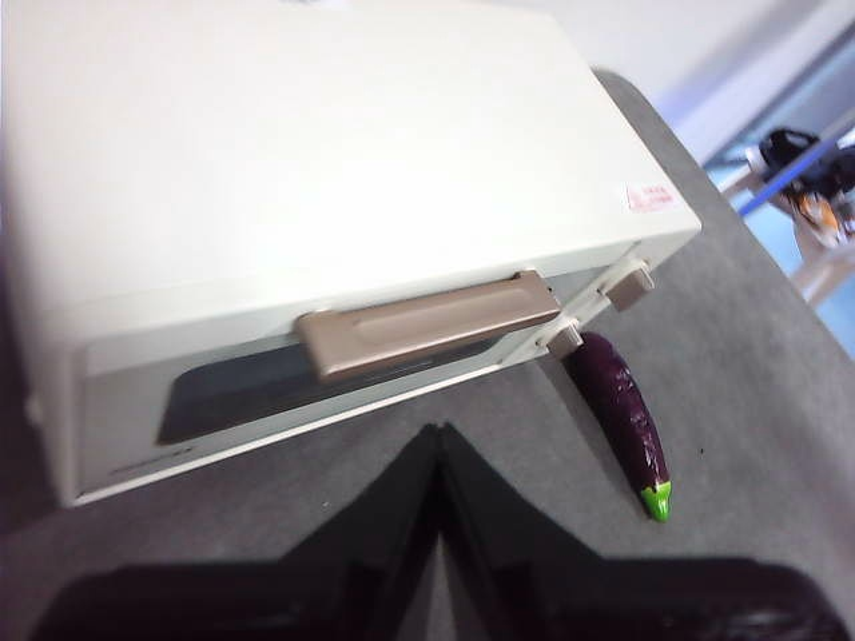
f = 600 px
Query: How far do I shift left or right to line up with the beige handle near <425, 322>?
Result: 0.6 centimeters left
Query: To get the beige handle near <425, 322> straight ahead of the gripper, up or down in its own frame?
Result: down
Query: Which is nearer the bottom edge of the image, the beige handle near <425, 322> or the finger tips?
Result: the finger tips
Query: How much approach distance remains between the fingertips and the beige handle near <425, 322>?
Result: about 13.7 centimeters
